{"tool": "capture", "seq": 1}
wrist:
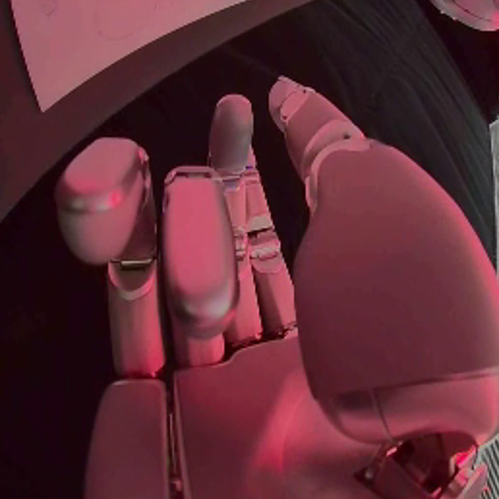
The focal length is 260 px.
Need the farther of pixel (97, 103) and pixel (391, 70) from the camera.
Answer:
pixel (391, 70)
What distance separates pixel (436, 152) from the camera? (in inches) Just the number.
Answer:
45.0
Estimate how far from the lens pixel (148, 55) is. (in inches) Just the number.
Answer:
10.0
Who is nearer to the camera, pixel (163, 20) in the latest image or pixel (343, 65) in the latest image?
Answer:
pixel (163, 20) in the latest image
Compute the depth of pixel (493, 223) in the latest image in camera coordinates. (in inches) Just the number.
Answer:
50.5
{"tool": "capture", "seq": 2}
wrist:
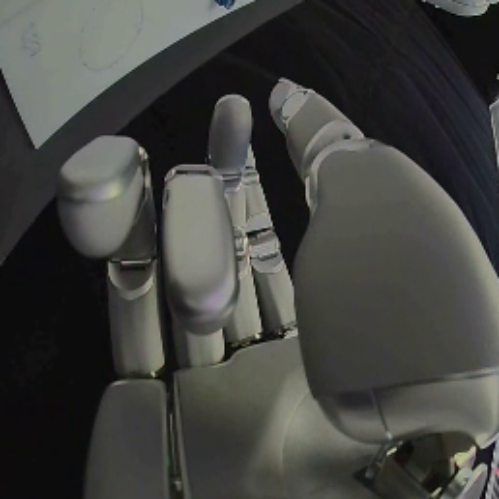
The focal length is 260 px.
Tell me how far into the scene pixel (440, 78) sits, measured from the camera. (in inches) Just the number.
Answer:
53.3
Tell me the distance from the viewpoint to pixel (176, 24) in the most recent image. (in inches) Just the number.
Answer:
9.2
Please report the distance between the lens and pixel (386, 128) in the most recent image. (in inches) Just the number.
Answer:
38.7
